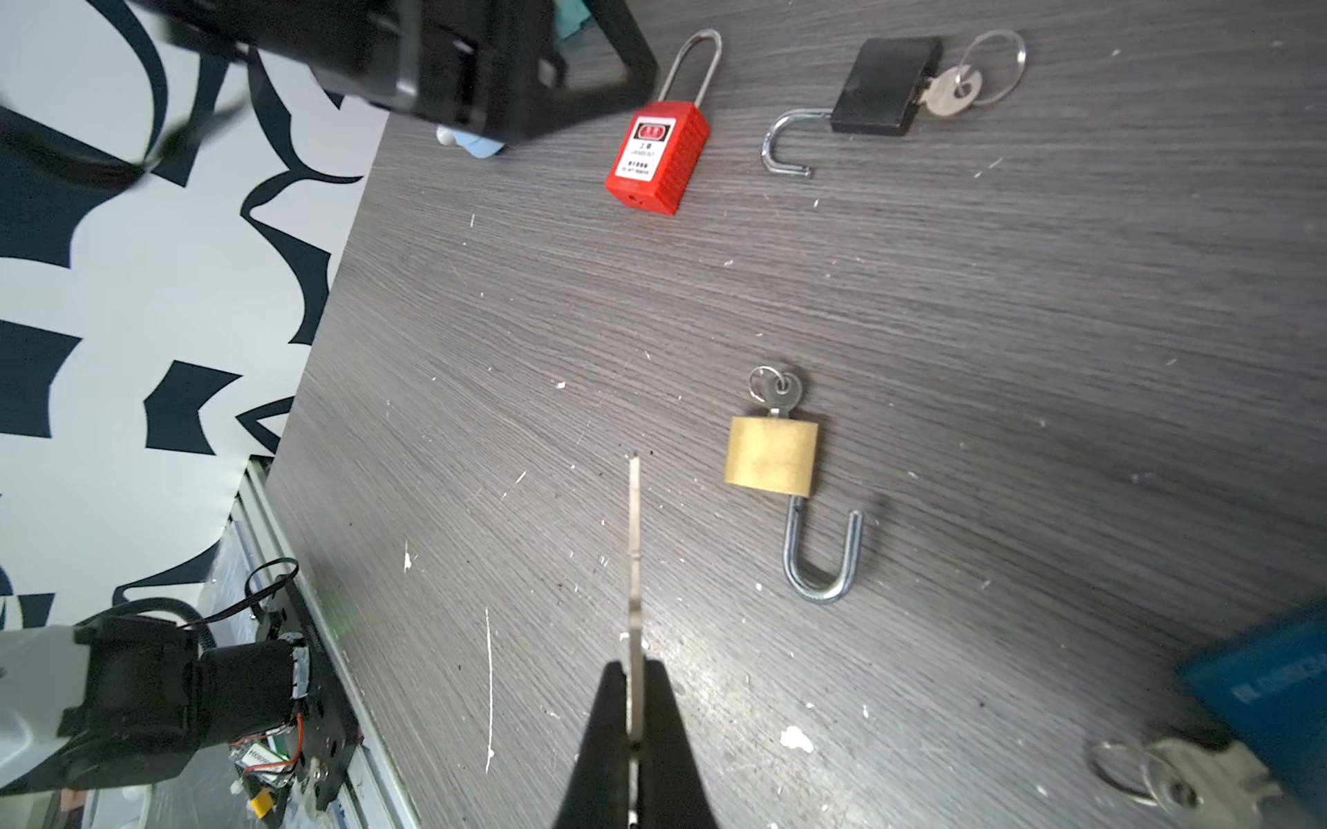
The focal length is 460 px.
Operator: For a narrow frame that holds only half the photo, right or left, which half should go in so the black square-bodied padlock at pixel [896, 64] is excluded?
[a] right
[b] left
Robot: b
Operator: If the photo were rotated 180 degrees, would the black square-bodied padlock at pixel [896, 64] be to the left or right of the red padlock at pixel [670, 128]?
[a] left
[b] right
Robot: a
